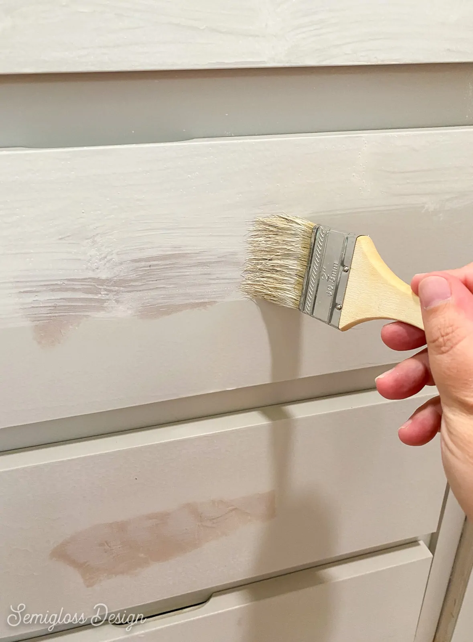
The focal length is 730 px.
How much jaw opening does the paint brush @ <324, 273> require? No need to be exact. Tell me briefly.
Maybe 0.05 m.
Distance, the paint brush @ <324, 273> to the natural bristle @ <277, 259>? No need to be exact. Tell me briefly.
That's roughly 0.03 m.
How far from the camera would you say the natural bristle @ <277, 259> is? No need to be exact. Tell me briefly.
I'd estimate 0.43 m.
